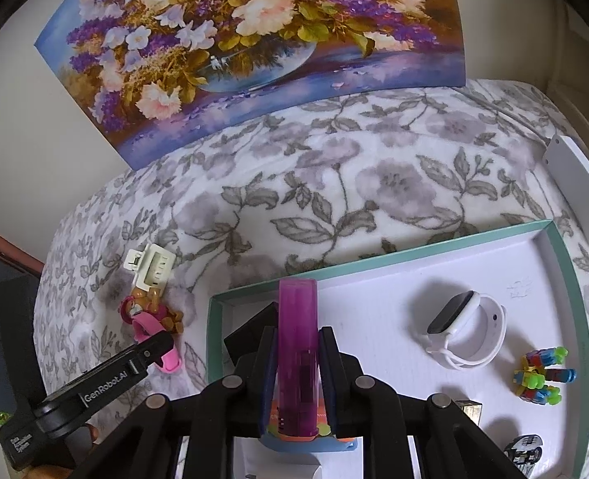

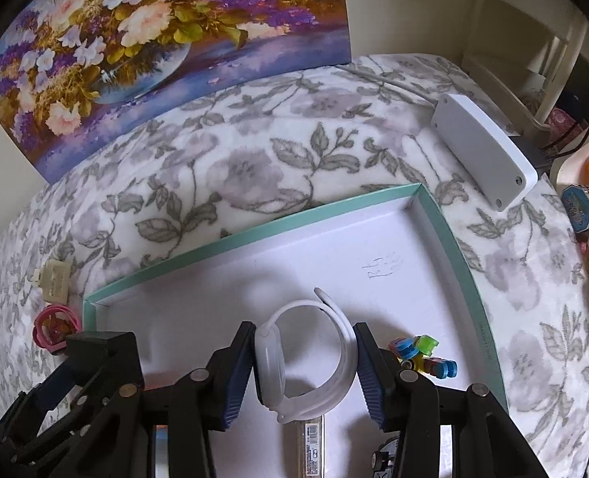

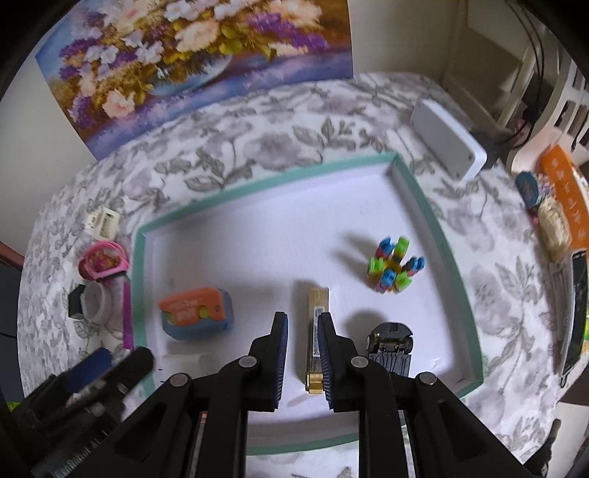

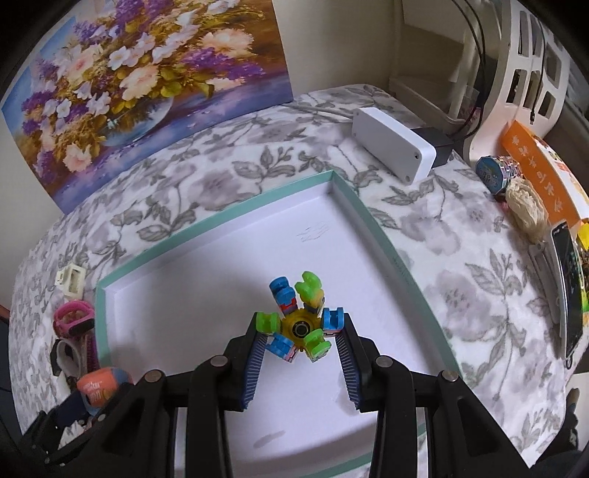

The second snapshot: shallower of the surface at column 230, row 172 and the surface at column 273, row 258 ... surface at column 273, row 258
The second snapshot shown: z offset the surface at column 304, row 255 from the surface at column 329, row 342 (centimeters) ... 2.7
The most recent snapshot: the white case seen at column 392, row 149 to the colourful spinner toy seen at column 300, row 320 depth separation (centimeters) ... 11.0
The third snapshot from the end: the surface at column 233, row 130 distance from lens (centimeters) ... 24.1
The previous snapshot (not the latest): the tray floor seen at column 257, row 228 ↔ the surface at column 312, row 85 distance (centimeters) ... 29.0
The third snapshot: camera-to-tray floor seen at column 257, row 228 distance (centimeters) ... 21.9
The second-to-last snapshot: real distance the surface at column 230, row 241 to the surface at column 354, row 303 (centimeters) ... 13.1
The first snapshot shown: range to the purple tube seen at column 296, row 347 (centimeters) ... 9.9
